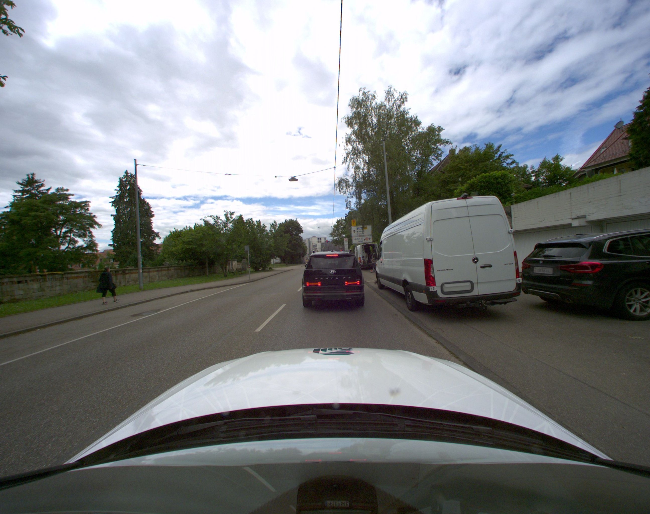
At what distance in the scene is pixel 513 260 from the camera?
5.06 meters

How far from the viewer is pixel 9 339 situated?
6.19m

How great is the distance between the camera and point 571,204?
9.29 m

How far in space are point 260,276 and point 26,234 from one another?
36.2m

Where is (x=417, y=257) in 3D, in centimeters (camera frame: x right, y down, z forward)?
(202, 5, 561)

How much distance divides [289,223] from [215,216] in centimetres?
3865

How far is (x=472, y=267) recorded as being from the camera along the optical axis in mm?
5017

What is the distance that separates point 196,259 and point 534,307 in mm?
32101

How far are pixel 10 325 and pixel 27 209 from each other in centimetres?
4479

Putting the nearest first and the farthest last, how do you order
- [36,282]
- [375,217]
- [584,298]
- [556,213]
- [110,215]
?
[584,298]
[556,213]
[36,282]
[375,217]
[110,215]

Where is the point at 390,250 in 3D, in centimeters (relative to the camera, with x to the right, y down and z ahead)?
(202, -17, 806)

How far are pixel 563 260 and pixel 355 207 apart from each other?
70.4 ft

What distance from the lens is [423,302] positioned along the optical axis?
575 cm

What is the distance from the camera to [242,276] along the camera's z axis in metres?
26.0

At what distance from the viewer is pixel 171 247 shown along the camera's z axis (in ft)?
96.3

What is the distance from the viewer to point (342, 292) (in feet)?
22.4

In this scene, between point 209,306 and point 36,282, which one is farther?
point 36,282

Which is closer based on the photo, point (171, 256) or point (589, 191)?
point (589, 191)

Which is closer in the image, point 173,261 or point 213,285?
point 213,285

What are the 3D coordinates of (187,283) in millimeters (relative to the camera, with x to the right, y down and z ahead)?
(-10690, 2099, 18327)

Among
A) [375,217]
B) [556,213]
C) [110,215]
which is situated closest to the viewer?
[556,213]

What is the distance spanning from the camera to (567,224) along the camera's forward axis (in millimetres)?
10139

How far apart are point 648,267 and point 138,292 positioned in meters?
20.0
